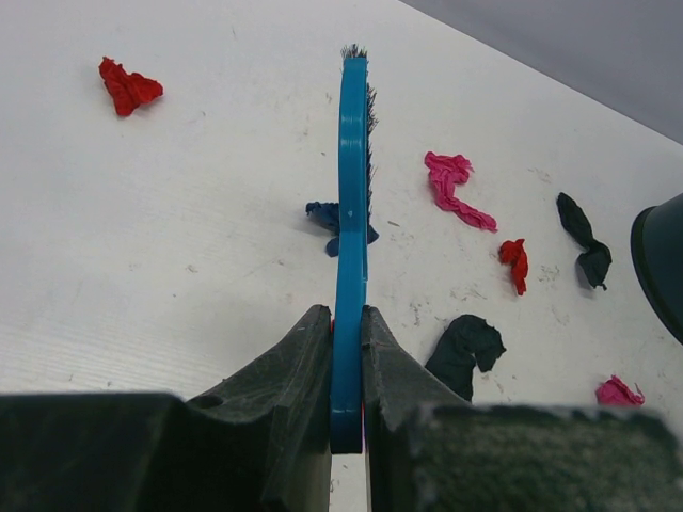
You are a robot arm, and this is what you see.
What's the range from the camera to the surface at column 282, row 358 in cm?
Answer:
9.8 centimetres
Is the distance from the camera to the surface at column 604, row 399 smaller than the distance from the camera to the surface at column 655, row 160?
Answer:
yes
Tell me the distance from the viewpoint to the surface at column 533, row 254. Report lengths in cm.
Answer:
50.7 centimetres
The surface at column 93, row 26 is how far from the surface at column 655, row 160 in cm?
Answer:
76.6 centimetres
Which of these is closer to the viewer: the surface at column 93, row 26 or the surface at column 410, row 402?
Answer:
the surface at column 410, row 402
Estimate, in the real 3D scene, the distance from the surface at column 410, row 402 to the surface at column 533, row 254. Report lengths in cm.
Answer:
47.8 centimetres
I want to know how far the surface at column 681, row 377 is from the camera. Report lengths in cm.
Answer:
51.0 centimetres
